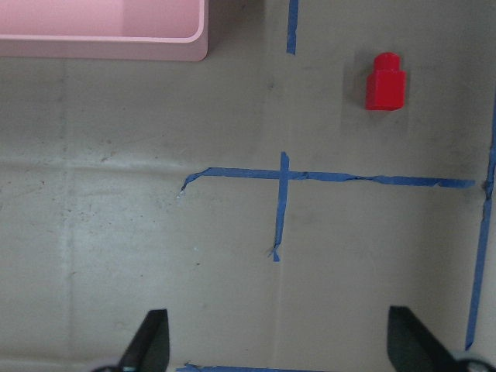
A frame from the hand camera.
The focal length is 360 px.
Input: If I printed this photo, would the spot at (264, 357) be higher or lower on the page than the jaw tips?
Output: Lower
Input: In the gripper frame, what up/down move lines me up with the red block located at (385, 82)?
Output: Up by 0.146m
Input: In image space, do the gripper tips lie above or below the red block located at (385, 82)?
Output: Below
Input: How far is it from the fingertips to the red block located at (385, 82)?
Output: Around 0.298m
